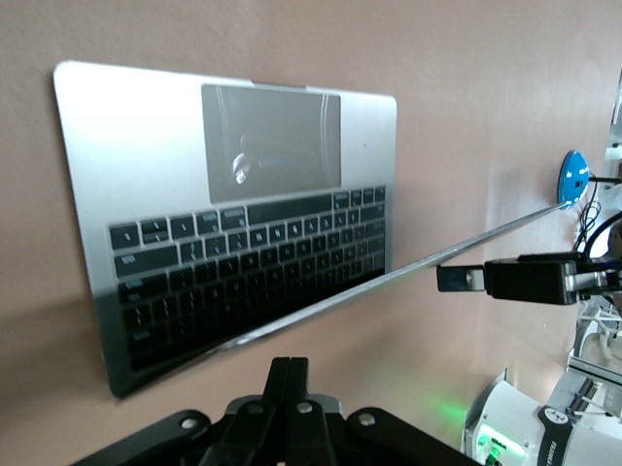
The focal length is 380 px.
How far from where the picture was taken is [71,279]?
0.228m

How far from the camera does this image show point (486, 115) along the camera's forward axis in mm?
563

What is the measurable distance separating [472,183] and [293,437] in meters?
0.550

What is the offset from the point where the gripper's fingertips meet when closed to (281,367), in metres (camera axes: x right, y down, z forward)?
(-0.003, -0.010, -0.013)

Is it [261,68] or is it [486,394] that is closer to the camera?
[261,68]

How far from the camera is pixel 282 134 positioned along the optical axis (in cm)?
30.8

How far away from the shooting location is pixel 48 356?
22.6cm

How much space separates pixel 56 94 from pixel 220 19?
122mm

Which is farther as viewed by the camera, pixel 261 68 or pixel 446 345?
pixel 446 345

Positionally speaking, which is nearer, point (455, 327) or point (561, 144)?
point (455, 327)

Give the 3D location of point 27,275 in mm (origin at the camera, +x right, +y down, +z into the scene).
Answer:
(-164, 22, 213)

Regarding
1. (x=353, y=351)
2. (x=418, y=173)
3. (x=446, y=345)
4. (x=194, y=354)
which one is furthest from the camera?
(x=446, y=345)

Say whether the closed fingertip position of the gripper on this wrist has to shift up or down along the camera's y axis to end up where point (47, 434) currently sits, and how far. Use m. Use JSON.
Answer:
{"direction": "down", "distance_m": 0.061}

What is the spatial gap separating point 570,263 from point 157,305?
349mm

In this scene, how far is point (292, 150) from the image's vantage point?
1.043ft

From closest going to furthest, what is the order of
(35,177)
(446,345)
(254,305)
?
(35,177)
(254,305)
(446,345)

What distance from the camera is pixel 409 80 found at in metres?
0.423

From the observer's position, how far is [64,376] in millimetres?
234

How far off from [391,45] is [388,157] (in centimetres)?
11.6

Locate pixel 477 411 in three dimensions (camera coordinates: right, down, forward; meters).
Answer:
(0.329, 0.350, 0.751)

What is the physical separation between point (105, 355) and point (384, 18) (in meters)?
0.387

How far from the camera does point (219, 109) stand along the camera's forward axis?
26.8 cm

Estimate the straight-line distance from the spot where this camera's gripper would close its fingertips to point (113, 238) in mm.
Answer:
149

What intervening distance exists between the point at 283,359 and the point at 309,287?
199 mm

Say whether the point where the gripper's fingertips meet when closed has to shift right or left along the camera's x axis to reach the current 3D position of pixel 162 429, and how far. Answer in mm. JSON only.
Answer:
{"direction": "left", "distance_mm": 33}

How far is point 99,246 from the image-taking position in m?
0.230

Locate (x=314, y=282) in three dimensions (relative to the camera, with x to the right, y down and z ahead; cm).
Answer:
(0.0, 4.4, 36.2)
